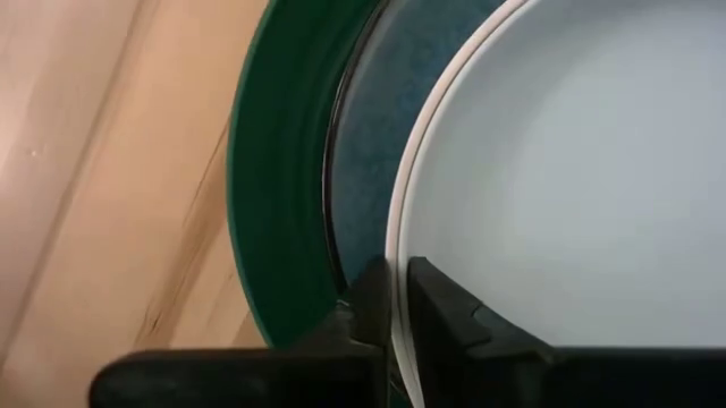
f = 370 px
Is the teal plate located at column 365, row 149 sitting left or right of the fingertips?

Left.

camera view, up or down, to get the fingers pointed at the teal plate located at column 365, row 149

Up.

